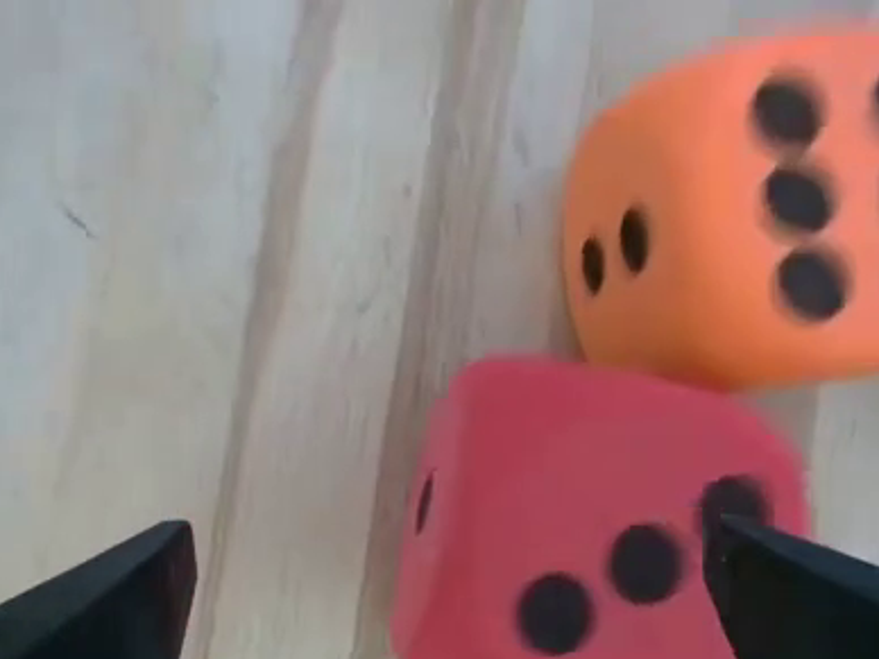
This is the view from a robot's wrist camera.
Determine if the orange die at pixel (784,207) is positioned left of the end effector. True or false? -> false
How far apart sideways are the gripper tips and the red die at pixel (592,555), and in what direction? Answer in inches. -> right 1.3
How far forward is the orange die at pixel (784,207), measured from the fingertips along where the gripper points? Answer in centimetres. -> 7.2
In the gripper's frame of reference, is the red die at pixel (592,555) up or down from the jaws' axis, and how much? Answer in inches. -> down 1.0
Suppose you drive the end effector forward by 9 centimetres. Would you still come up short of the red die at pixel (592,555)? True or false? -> false
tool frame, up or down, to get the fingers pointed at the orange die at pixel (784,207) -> up
